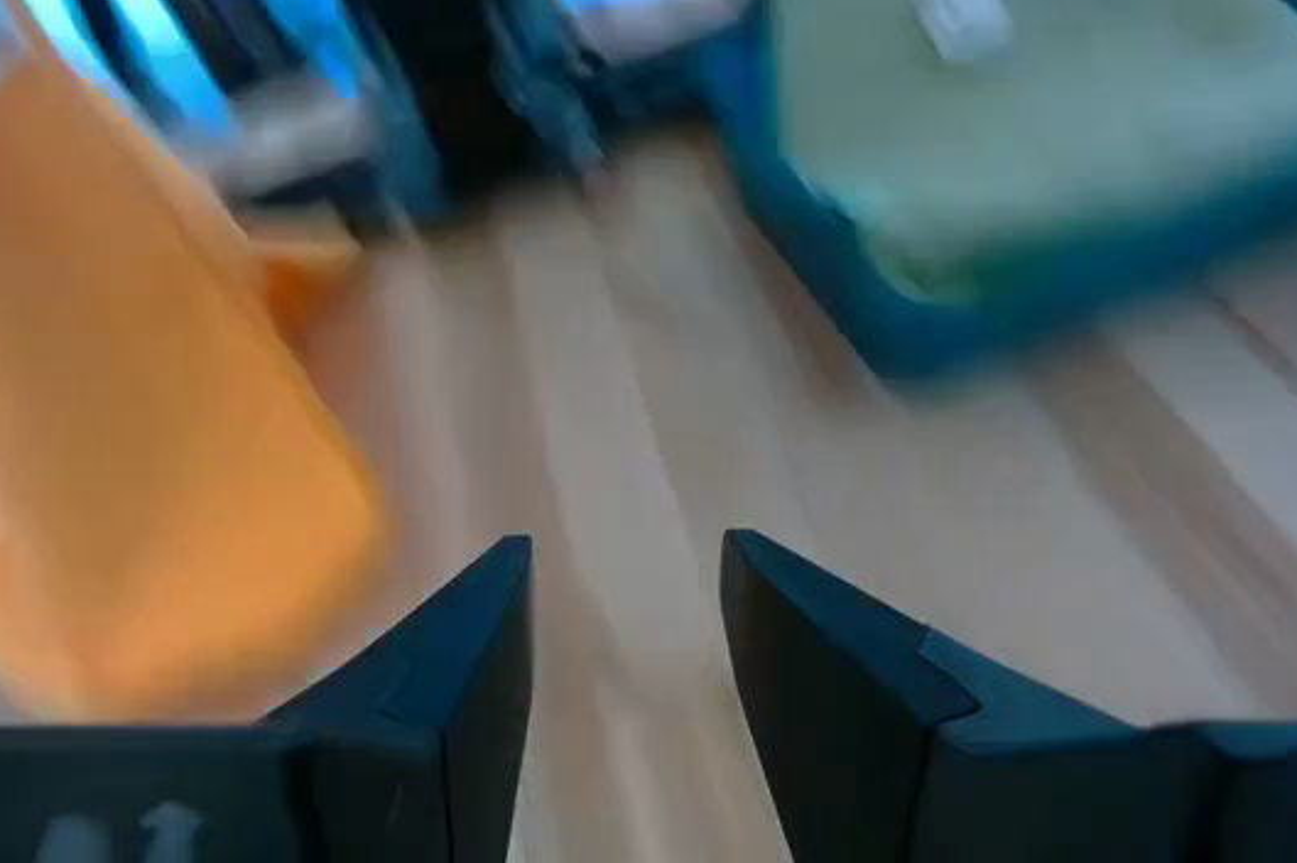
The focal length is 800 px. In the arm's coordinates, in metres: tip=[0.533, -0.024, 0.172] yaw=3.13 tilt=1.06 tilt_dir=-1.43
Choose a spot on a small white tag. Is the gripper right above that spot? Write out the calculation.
Small white tag: pixel (974, 25)
Going straight down, the gripper lands at: (733, 840)
Error right in the image: about 0.166 m
Error up in the image: about 0.330 m
Image right, in the arm's axes = (cos(yaw), sin(yaw)) = (cos(3.13), sin(3.13)) = (-1.000, 0.012)
Image up, in the arm's axes = (-sin(yaw), cos(yaw)) = (-0.012, -1.000)
Move = error right * image right + error up * image up = 0.166 * (-1.000, 0.012) + 0.330 * (-0.012, -1.000) = (-0.170, -0.328) m
Goal = tip + move = (0.533, -0.024) + (-0.170, -0.328) = (0.363, -0.352) m
Distance to move = sqrt((-0.170)^2 + (-0.328)^2) = 0.369 m
Lined up (within 0.02 m)? 0.369 >= 0.02, so no
